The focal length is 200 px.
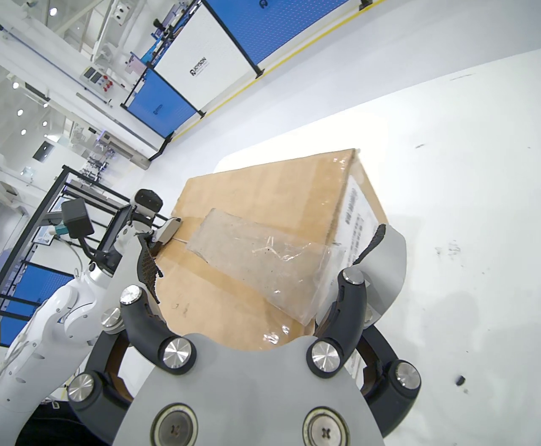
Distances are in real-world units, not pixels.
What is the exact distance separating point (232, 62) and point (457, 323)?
11.264 feet

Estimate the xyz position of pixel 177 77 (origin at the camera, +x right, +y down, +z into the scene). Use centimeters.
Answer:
(-115.9, -217.1, 302.3)

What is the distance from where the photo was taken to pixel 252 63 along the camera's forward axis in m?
2.668

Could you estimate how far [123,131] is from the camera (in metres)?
3.803

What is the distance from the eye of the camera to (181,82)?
3.088m

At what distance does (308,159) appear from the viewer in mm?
205

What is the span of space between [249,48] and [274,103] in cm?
113.3

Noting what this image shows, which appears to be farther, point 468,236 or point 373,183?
point 373,183

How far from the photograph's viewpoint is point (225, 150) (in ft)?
7.652

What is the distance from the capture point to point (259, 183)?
241 millimetres

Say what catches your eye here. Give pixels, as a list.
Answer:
- clear tape strip [258, 253]

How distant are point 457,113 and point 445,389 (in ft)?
1.167

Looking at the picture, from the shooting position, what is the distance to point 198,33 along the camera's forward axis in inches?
96.75

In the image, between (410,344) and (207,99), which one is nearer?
(410,344)

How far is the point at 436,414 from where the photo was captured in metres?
0.166

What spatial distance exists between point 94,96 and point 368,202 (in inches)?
186.15

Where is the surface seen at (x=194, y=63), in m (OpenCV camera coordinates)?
(-0.842, -2.222, 2.808)

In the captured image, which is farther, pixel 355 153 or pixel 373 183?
pixel 373 183
